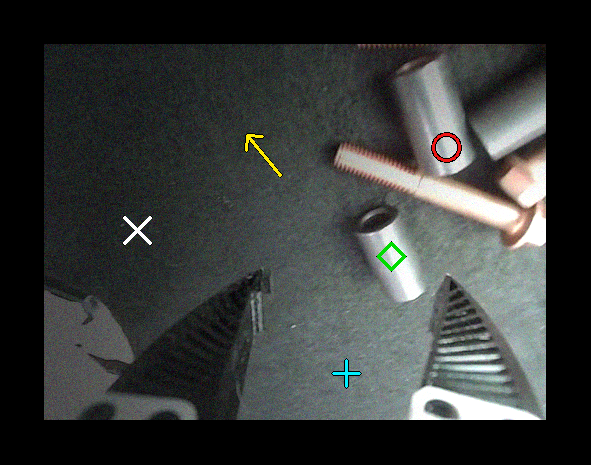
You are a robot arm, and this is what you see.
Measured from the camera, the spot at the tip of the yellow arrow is 15.0 centimeters away.
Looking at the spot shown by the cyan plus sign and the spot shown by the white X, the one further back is the spot shown by the cyan plus sign.
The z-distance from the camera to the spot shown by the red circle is 13.4 centimeters.
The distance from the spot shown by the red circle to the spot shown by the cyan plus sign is 13.5 centimeters.
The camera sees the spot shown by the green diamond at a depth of 16.7 centimeters.
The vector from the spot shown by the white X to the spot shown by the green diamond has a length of 10.9 centimeters.
